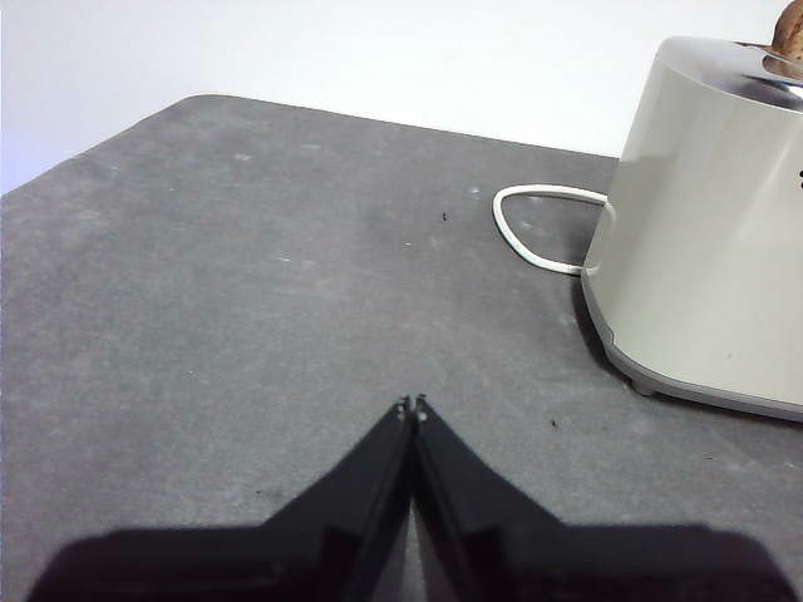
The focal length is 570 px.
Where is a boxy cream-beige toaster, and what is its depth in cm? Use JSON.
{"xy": [690, 275], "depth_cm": 29.0}
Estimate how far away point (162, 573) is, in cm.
5.2
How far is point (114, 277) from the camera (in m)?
0.365
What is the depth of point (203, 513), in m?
0.235
